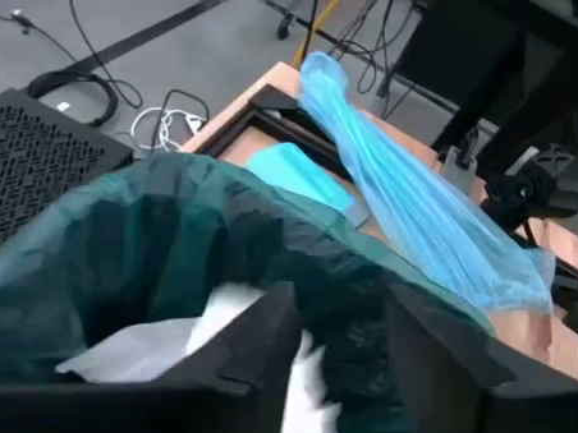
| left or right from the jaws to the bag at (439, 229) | right |
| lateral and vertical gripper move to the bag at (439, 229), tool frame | right 14 cm; down 11 cm |
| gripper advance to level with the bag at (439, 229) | 37 cm |
